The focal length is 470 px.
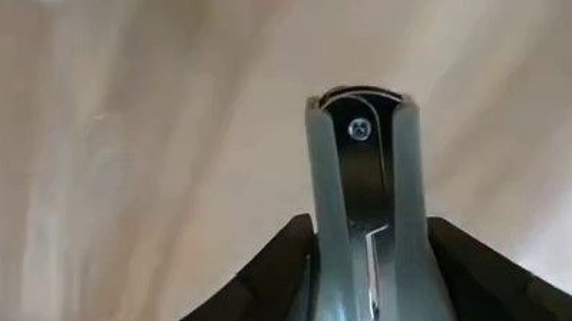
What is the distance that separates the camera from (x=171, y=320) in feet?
0.68

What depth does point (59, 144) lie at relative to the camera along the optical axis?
16.0cm

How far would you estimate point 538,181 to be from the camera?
6.19 inches

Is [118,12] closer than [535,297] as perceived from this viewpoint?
No

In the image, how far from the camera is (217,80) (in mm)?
143

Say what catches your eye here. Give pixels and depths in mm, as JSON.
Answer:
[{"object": "pale staple remover", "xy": [359, 219], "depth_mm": 92}]

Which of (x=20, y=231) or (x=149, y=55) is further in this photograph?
(x=20, y=231)

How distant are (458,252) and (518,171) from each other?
0.09 metres

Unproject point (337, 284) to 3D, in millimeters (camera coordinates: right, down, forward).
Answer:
(10, 23, 86)

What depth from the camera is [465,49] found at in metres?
0.13

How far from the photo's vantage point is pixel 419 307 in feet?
0.28

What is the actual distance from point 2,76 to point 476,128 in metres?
0.15

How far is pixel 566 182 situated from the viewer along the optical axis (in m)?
0.16

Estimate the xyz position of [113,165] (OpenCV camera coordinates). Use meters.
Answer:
(-0.058, 0.002, 0.164)

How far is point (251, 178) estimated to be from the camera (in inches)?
6.43

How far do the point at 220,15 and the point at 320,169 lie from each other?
66 millimetres

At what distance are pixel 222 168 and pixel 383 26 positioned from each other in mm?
71

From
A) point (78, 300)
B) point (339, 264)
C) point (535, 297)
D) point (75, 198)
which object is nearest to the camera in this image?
point (535, 297)
